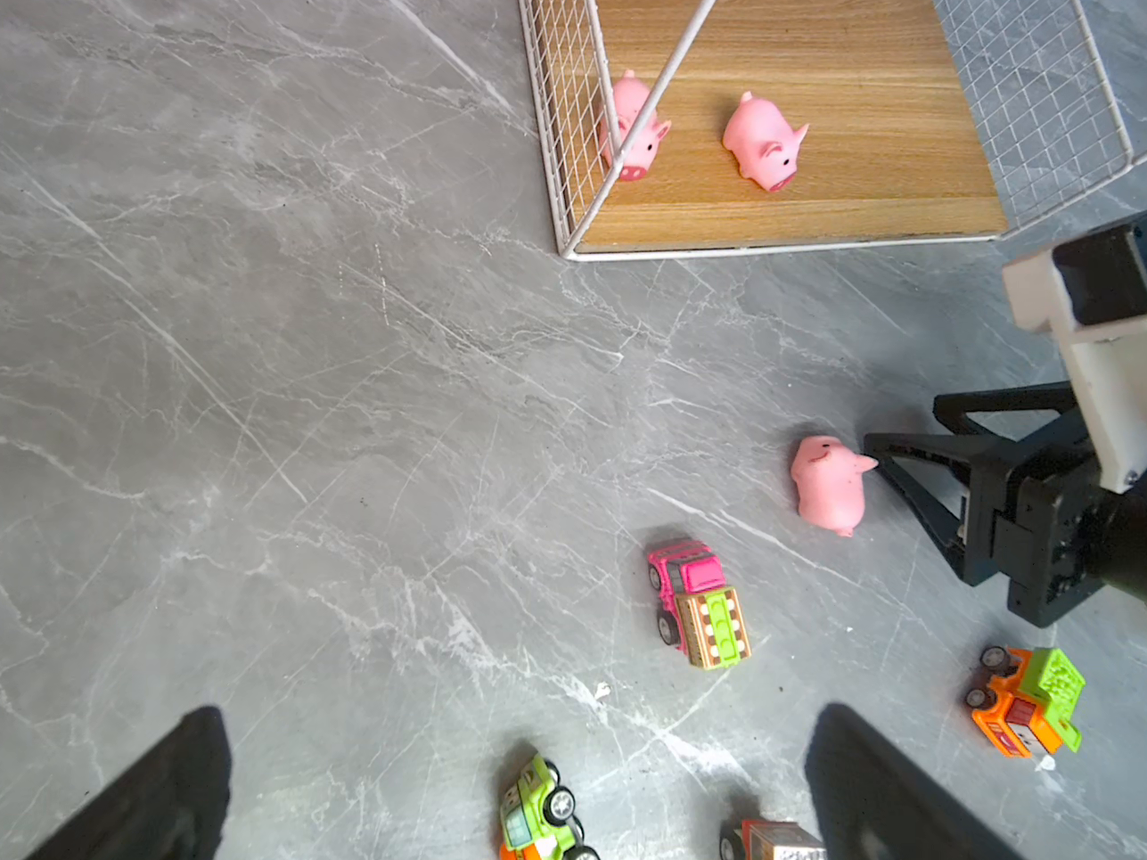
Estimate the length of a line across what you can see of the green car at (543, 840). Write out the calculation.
True span ≈ 3.3 cm
Opposite edges: (501, 858), (580, 825)
Span in pixels = √((580 − 501)² + (858 − 825)²) = 86 px
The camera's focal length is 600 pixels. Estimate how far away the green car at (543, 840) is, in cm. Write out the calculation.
Depth = focal length × true span / span in pixels = 600 × 3.3 / 86 = 23.0 cm
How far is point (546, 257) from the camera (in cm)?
32.3
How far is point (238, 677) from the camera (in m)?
0.248
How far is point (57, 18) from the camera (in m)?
0.297
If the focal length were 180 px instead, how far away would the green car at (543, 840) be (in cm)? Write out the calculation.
Depth = focal length × true span / span in pixels = 180 × 3.3 / 86 = 6.9 cm
